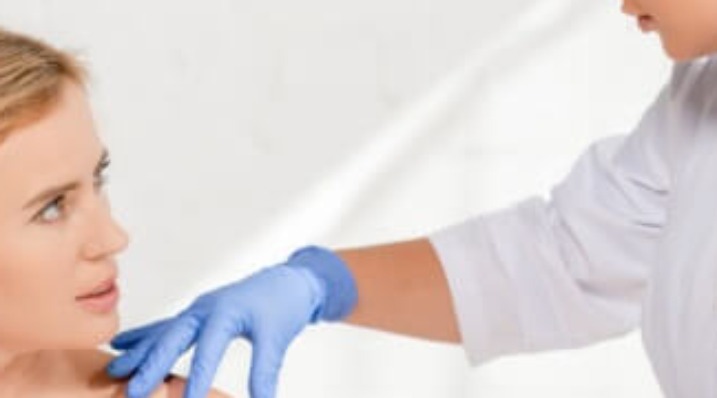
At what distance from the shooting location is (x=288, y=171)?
254cm

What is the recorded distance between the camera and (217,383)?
8.53 ft

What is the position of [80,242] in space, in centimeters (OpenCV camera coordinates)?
(-26, 4, 156)

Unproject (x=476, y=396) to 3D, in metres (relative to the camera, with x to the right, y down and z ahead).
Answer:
(0.18, 0.30, 2.56)

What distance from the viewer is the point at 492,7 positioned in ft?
8.25

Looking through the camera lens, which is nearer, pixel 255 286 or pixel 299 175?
pixel 255 286

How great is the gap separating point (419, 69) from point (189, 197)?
0.40 meters

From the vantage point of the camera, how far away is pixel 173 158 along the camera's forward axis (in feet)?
8.32

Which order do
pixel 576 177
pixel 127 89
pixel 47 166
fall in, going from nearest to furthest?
pixel 47 166, pixel 576 177, pixel 127 89

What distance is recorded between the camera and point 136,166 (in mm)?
2535

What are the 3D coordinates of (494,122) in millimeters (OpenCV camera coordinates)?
(205, -115, 2531)

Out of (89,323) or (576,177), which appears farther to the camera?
(576,177)

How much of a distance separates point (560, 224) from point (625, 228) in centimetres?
8

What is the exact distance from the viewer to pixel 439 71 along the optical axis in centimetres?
252

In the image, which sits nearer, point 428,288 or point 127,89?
point 428,288

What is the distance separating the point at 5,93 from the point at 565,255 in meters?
0.66

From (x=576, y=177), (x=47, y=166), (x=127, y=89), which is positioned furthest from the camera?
(x=127, y=89)

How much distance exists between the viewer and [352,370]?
2.57 meters

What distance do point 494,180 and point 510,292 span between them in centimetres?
71

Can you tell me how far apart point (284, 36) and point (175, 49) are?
165mm

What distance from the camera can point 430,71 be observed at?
2522 mm

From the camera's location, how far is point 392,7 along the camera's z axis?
8.25 feet

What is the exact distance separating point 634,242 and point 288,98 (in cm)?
84
